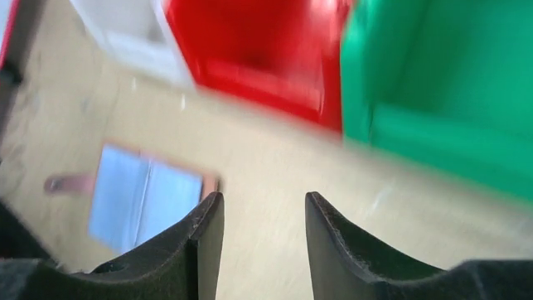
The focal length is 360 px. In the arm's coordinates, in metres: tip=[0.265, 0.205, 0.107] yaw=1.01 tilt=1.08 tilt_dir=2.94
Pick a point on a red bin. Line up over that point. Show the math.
Red bin: at (257, 12)
Where the gripper would land: (350, 194)
Offset right in the image ≈ -0.061 m
Offset up in the image ≈ 0.132 m
Image right, in the arm's axes = (cos(yaw), sin(yaw)) = (cos(1.01), sin(1.01)) = (0.532, 0.847)
Image up, in the arm's axes = (-sin(yaw), cos(yaw)) = (-0.847, 0.532)
Move = offset right × image right + offset up × image up = -0.061 × (0.532, 0.847) + 0.132 × (-0.847, 0.532) = (-0.144, 0.019) m
New position = tip + move = (0.265, 0.205) + (-0.144, 0.019) = (0.121, 0.224) m
Length of the move = √((-0.144)² + 0.019²) = 0.145 m
Lined up already (within 0.02 m)? 0.145 ≥ 0.02, so no
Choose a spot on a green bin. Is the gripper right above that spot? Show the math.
Green bin: at (477, 60)
Where the gripper would land: (350, 194)
Offset right in the image ≈ 0.075 m
Offset up in the image ≈ 0.073 m
Image right, in the arm's axes = (cos(yaw), sin(yaw)) = (cos(1.01), sin(1.01)) = (0.532, 0.847)
Image up, in the arm's axes = (-sin(yaw), cos(yaw)) = (-0.847, 0.532)
Move = offset right × image right + offset up × image up = 0.075 × (0.532, 0.847) + 0.073 × (-0.847, 0.532) = (-0.022, 0.102) m
New position = tip + move = (0.265, 0.205) + (-0.022, 0.102) = (0.243, 0.307) m
Length of the move = √((-0.022)² + 0.102²) = 0.104 m
Lined up (within 0.02 m)? 0.104 ≥ 0.02, so no
